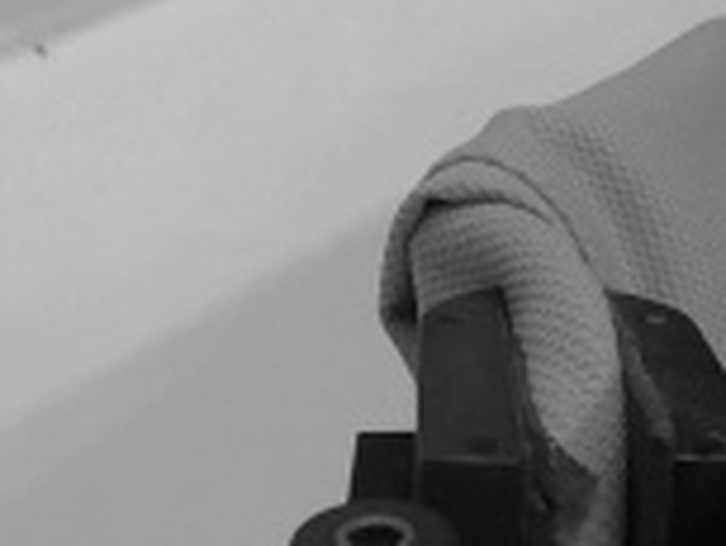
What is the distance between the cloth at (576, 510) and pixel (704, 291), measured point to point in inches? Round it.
2in
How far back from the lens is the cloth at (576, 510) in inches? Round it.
4in
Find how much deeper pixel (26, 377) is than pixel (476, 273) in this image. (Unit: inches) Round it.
4in
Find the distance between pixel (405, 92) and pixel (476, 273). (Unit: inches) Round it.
8in
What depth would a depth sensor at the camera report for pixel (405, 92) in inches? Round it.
12in
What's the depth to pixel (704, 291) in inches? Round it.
5in
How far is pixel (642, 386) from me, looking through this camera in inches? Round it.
4in
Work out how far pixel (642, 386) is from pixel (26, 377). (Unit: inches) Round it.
6in
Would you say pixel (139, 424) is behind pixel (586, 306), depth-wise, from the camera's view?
yep
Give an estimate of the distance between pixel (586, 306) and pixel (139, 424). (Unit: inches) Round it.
5in
